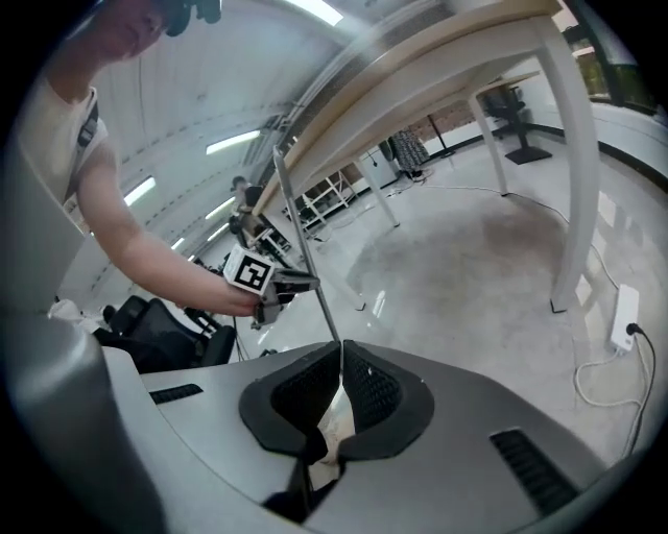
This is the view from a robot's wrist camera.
**Question:** the depth at pixel <418, 260> in cm? No need to be exact.
**Answer:** 90

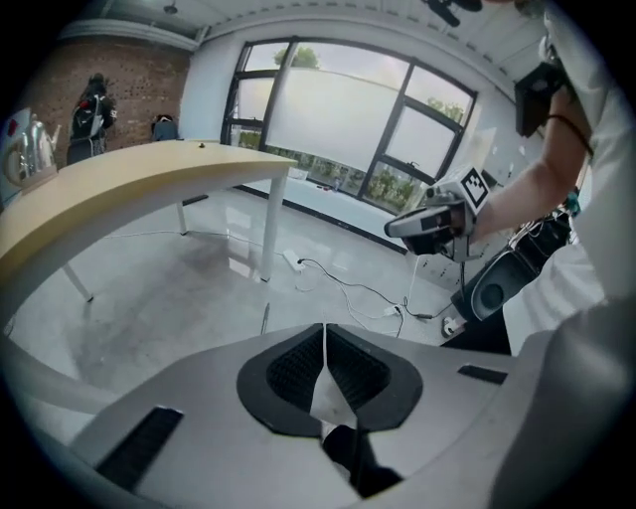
**Question:** the depth at pixel <428, 183> in cm? No need to be exact.
**Answer:** 163

